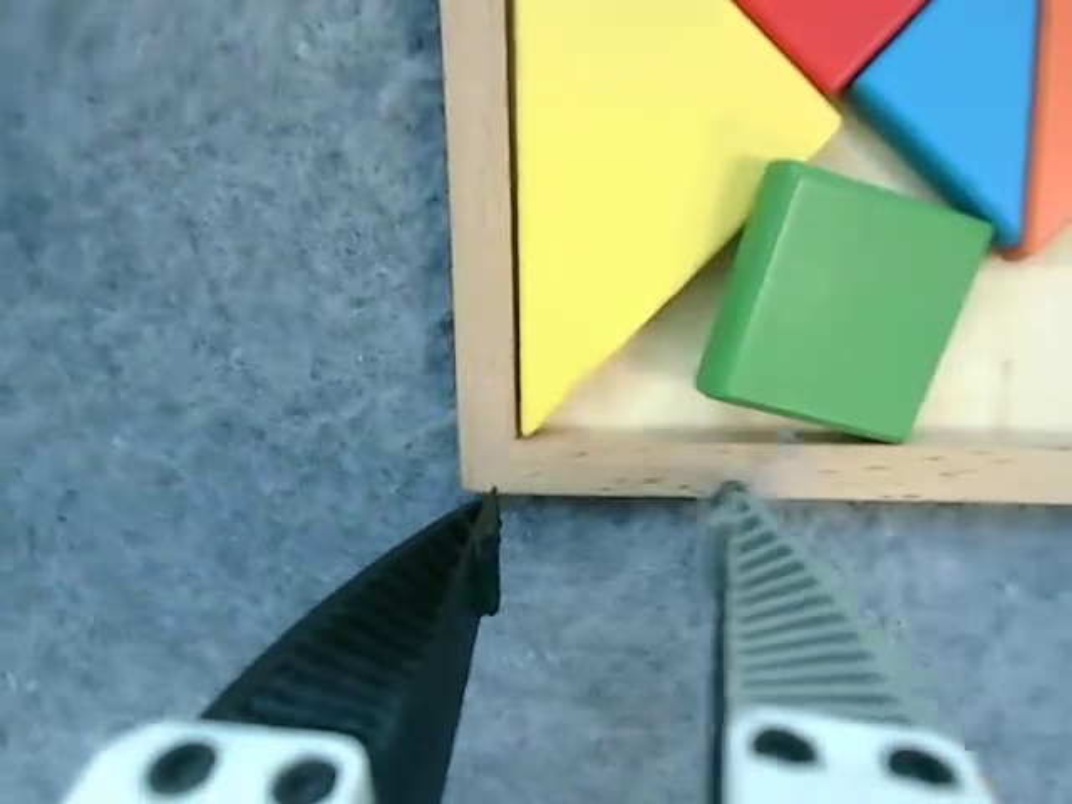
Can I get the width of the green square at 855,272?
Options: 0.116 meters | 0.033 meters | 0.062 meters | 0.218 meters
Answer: 0.033 meters
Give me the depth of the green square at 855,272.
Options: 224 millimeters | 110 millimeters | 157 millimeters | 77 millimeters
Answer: 110 millimeters
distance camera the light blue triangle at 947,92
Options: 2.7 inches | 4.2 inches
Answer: 4.2 inches
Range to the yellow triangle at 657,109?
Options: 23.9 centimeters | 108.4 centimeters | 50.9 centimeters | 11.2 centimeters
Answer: 11.2 centimeters
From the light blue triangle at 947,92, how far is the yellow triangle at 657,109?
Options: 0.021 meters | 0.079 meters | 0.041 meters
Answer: 0.041 meters
